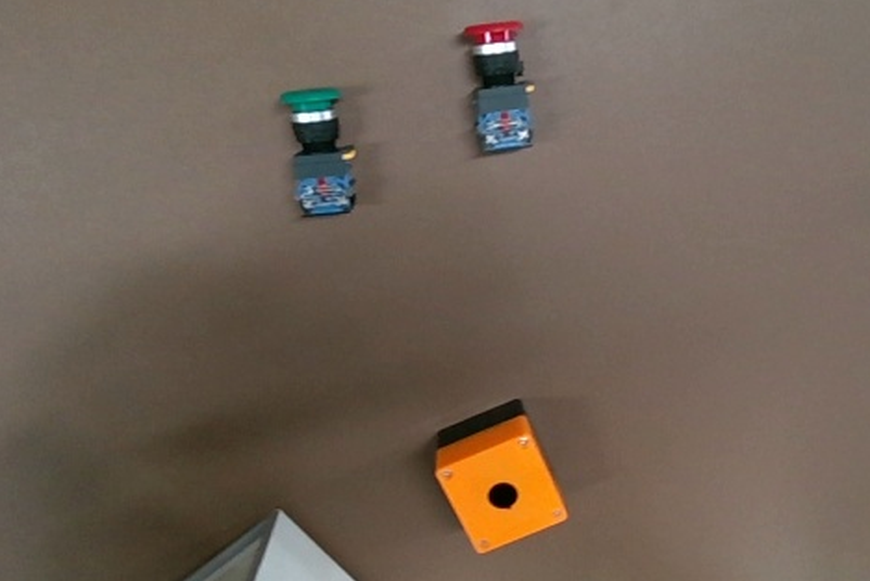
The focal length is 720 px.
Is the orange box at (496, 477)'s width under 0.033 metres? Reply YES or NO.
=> NO.
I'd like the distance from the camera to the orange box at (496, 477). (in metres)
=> 0.511
